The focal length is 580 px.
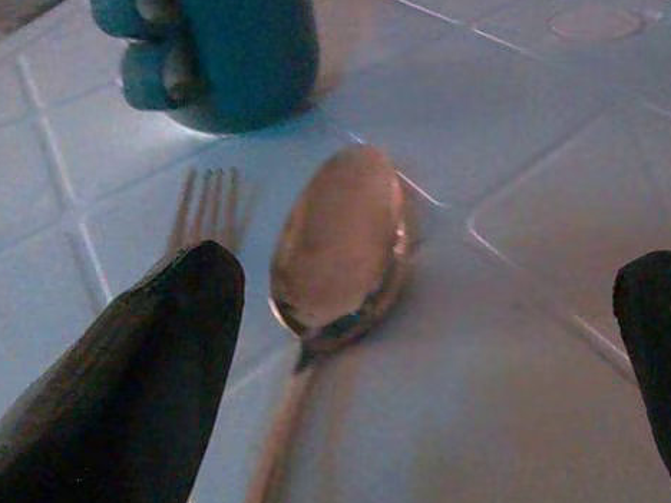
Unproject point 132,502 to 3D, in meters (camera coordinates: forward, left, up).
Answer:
(0.068, 0.023, -0.028)

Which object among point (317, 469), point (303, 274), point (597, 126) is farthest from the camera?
point (597, 126)

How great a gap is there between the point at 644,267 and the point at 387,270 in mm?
74

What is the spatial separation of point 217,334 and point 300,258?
68mm

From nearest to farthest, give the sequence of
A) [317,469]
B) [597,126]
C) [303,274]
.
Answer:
[317,469] → [303,274] → [597,126]

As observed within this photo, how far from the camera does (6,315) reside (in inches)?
6.99

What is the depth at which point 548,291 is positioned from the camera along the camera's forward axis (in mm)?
151

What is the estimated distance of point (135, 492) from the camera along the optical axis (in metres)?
0.068

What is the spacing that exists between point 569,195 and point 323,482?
116mm

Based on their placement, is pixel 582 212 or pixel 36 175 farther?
pixel 36 175

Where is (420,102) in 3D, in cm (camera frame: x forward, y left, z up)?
(23.4, -3.5, 6.1)

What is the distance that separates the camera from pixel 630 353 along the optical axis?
0.308ft

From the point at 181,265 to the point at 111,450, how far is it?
0.030 m

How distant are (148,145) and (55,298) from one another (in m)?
0.083

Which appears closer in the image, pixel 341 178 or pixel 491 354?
pixel 491 354

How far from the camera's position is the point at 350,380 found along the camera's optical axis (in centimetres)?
14.0

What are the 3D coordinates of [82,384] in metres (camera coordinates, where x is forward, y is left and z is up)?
(0.065, 0.027, -0.014)

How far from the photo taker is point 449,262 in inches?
6.49

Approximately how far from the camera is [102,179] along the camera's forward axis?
0.740 ft

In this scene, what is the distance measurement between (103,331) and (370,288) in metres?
0.088

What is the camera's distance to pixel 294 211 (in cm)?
16.7

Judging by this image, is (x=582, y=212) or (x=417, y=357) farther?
(x=582, y=212)

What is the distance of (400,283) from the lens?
0.159 meters
